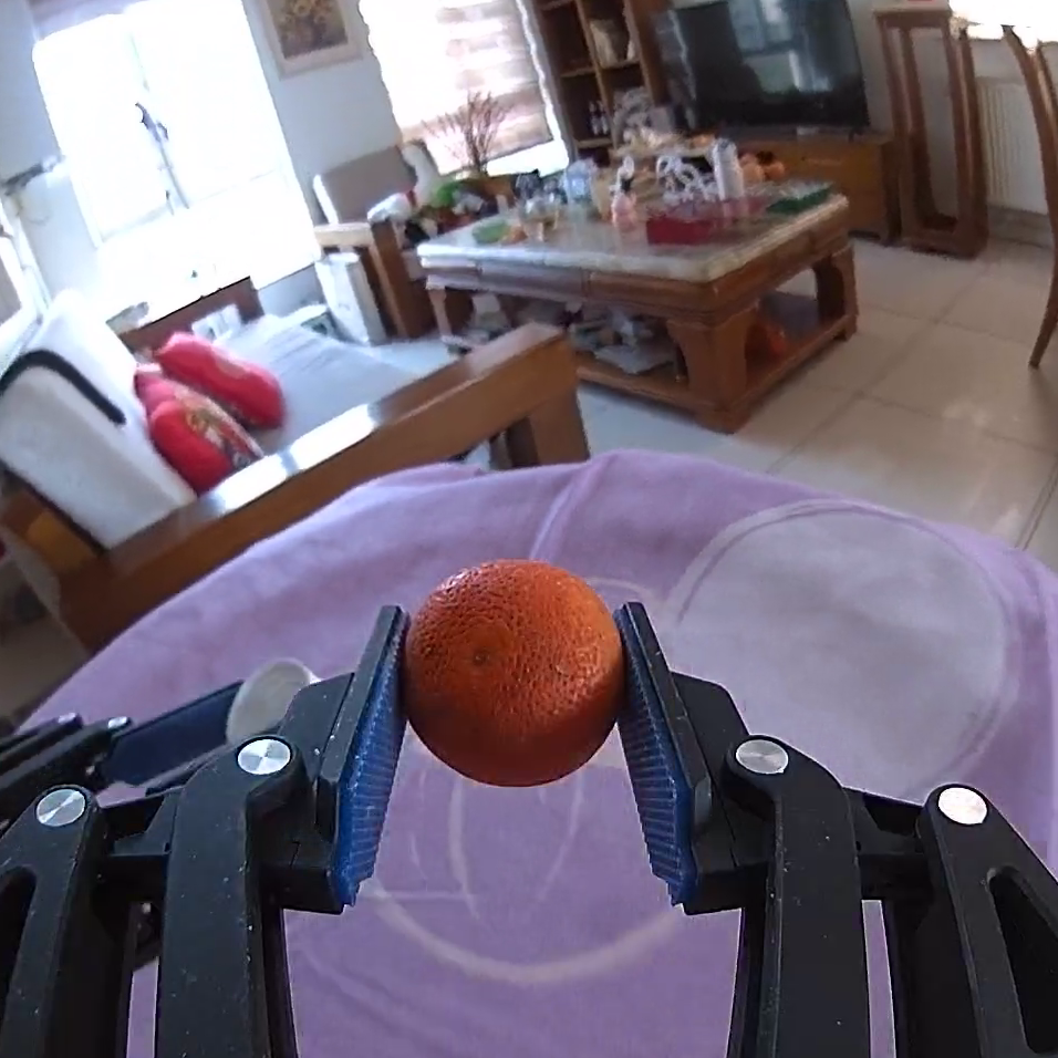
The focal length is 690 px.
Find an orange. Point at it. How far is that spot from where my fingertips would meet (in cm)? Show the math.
Where the fingertips would meet: at (506, 656), depth ≈ 12.9 cm
Orange: at (512, 673), depth ≈ 10.3 cm
Forward = object depth - fingertip depth = 10.3 - 12.9 = -2.6 cm
Right of the fingertips ≈ 0.1 cm
Down from the fingertips ≈ -0.5 cm
Distance = sqrt(forward^2 + right^2 + down^2) = sqrt((-2.6)^2 + 0.1^2 + (-0.5)^2) = 2.6 cm
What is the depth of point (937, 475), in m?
1.378
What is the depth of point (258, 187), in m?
3.225
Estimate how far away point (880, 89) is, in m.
2.547
